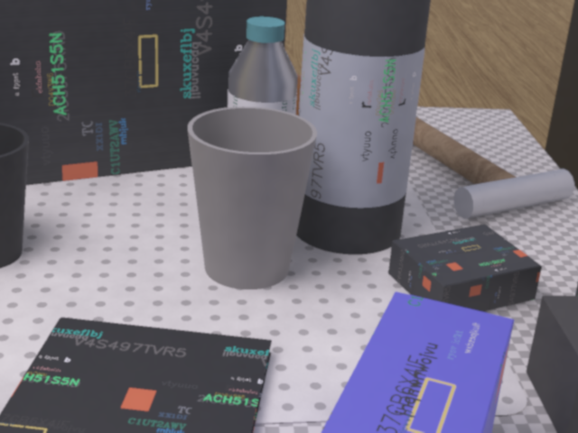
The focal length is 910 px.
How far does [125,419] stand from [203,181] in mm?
177

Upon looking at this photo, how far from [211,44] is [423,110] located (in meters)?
0.31

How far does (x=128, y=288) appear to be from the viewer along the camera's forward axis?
629 mm

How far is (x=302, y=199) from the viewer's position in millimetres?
624

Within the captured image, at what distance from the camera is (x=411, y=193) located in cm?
79.4

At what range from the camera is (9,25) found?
701 millimetres

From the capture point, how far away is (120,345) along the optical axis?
0.55 meters

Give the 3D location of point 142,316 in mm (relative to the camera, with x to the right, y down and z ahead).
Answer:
(-96, 65, 599)

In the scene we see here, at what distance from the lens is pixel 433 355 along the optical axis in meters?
0.44

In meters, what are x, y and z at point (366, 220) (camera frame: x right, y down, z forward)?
(0.058, 0.003, 0.677)

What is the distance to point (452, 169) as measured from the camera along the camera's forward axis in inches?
32.80

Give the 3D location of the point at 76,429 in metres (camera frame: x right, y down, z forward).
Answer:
(-0.112, 0.112, 0.481)

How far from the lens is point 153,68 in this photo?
0.76m

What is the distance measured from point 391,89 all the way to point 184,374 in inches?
9.74

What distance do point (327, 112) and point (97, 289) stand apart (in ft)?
0.66

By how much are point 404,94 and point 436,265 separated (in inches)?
4.87

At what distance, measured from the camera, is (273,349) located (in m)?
0.57
